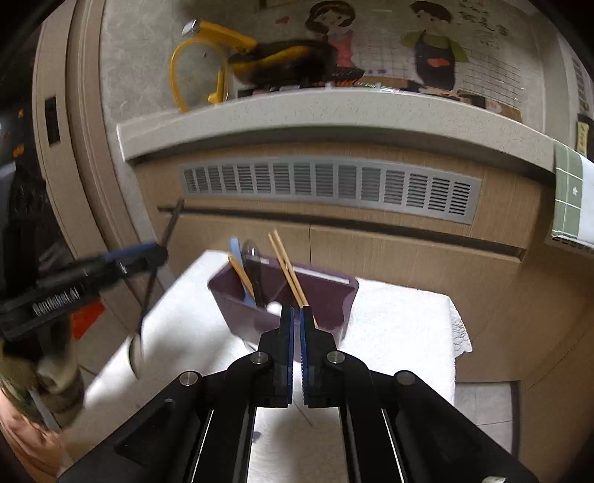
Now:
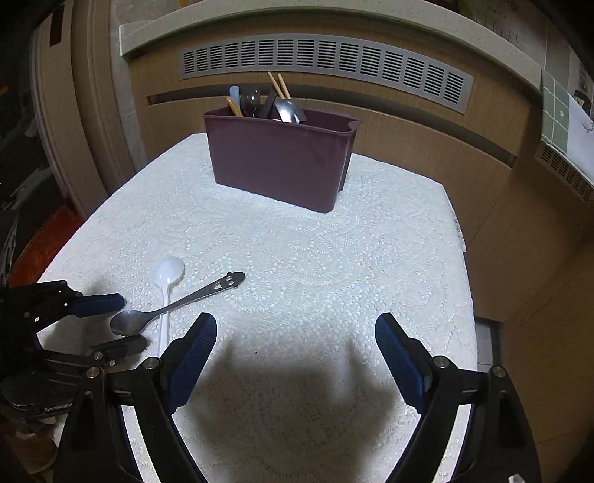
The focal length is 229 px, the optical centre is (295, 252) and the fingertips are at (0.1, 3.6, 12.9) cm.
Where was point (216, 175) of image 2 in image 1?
[231, 329]
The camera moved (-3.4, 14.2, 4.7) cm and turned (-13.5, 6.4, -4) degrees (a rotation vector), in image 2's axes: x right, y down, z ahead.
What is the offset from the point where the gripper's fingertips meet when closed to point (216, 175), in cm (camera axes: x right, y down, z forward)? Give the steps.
In image 1: (231, 329)
Lens distortion: too large to triangulate
Depth ≈ 29.7 cm
Right of the camera ≈ -11.1 cm
Down from the camera ≈ -10.8 cm
Offset = (right, down, depth) − fingertips = (-11.1, -10.8, 29.7) − (0.1, 3.6, 12.9) = (-11.2, -14.4, 16.8) cm
Between the fingers? no
